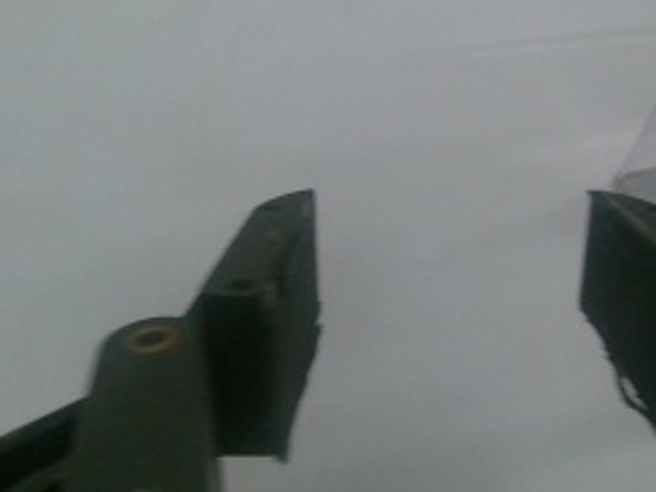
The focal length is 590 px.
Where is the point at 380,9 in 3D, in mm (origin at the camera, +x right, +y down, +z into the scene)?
(22, -99, 241)

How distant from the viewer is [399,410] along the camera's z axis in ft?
0.480

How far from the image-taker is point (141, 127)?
203 millimetres

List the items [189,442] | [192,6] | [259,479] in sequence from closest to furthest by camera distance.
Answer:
[189,442] < [259,479] < [192,6]

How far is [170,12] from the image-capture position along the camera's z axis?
0.239 metres

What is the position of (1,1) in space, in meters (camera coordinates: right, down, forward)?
(-0.129, -0.097, 0.243)

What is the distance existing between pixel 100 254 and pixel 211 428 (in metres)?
0.126

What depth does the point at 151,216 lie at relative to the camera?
0.183 m

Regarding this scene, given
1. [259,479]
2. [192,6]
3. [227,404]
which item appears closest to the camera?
[227,404]

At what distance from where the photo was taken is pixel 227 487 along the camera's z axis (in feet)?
0.452

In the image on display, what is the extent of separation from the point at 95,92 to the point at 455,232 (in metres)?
0.135

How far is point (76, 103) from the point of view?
0.210 m

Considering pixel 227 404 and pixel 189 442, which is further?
pixel 227 404

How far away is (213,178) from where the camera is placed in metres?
0.190

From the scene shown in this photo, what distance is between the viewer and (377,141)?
0.651ft

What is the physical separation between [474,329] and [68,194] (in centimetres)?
12.9

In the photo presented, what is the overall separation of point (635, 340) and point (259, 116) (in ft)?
0.501

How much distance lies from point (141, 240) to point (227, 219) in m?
0.025

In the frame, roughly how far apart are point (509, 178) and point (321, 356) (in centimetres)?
8.7

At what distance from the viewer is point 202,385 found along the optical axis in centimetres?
6.7

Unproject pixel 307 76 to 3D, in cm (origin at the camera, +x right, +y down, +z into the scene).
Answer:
(-0.7, -6.3, 21.8)

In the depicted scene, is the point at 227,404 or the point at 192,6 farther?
the point at 192,6

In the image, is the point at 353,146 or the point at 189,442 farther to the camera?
the point at 353,146
